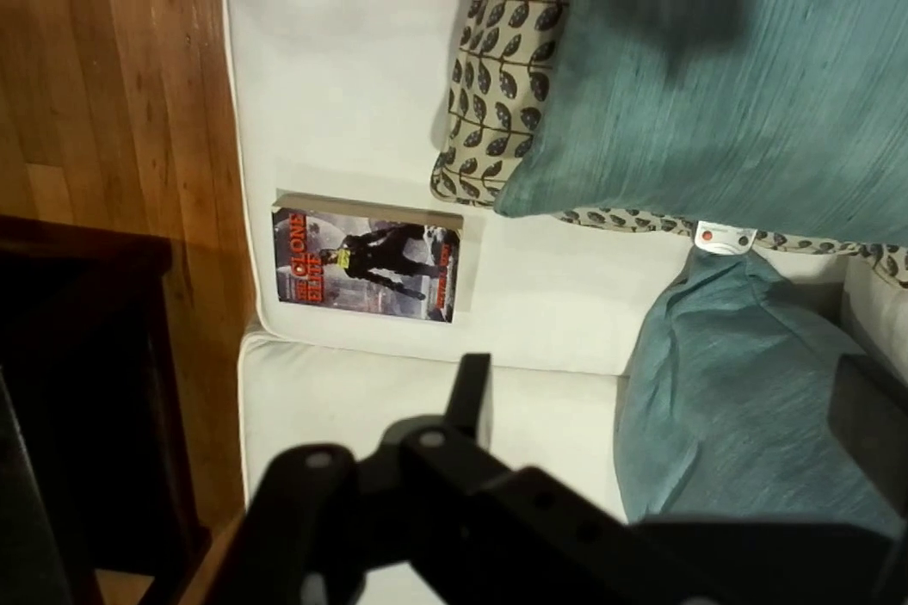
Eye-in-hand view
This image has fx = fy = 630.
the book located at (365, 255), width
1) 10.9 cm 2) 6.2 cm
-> 1
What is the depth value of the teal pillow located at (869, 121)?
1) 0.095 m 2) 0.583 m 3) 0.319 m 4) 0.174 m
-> 3
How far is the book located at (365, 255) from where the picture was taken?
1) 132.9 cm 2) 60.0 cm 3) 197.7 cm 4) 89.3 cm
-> 2
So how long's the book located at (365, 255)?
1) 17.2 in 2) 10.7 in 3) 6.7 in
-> 3
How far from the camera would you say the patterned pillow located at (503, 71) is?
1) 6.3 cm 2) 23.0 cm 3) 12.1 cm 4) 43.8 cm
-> 4
